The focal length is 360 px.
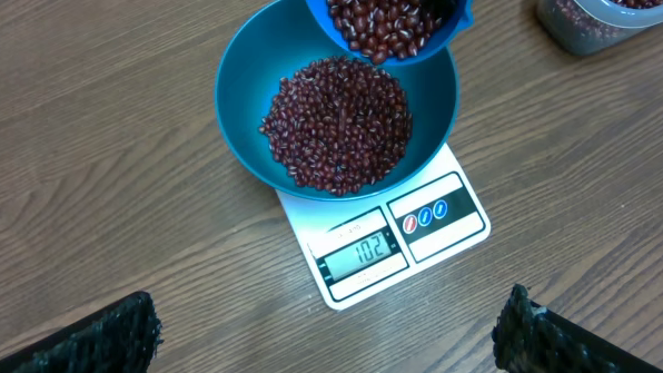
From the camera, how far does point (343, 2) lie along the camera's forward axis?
7.44 inches

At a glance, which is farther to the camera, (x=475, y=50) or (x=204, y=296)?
(x=475, y=50)

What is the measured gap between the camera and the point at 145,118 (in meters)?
0.359

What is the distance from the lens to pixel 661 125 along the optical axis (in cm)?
33.6

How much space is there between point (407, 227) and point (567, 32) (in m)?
0.246

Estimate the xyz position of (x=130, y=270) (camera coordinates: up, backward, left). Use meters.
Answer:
(-0.073, -0.316, 0.176)

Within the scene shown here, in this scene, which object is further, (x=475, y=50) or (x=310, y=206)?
(x=475, y=50)

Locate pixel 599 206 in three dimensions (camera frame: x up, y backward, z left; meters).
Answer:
(-0.018, -0.316, -0.238)

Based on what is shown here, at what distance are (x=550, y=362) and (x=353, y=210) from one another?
229 millimetres

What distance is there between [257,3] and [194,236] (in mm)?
260

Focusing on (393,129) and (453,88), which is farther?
(393,129)

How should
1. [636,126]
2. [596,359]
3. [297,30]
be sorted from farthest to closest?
[636,126]
[297,30]
[596,359]

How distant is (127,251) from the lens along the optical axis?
32.0 cm

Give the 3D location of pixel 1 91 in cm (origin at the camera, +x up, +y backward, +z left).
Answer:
(9.9, -37.6, 34.4)

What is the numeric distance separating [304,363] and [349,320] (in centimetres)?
5.0

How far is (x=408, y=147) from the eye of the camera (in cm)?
29.2

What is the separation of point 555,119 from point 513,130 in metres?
0.044

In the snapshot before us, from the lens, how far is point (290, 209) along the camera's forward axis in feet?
1.002

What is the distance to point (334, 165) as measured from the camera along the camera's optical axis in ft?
0.946

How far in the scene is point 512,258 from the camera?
1.004 ft

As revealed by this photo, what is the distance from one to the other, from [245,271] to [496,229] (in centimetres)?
22.1

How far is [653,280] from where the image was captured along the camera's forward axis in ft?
0.976

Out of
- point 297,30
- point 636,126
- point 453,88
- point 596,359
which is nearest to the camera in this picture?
point 596,359
